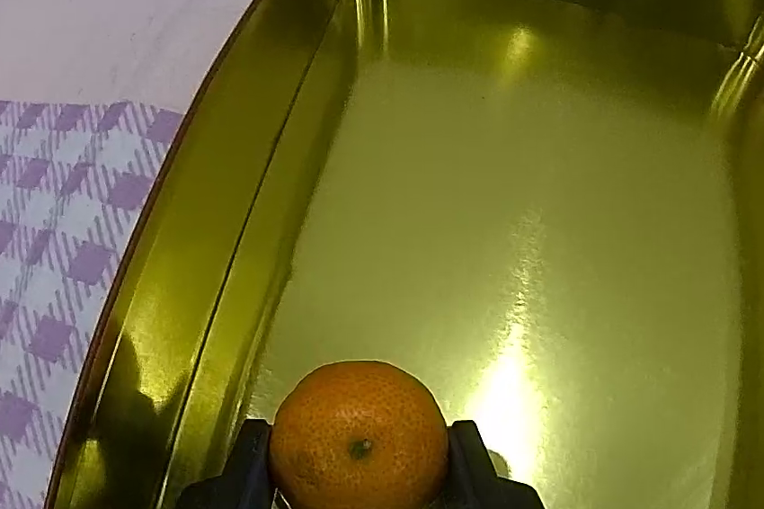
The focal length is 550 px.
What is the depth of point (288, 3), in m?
0.140
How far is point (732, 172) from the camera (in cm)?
14.8
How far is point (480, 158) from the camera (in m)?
0.157
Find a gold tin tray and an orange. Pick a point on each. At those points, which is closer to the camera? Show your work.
Gold tin tray: at (540, 151), depth ≈ 15.6 cm
Orange: at (360, 435), depth ≈ 10.1 cm
Depths: 10.1 < 15.6
Closer to the camera: orange
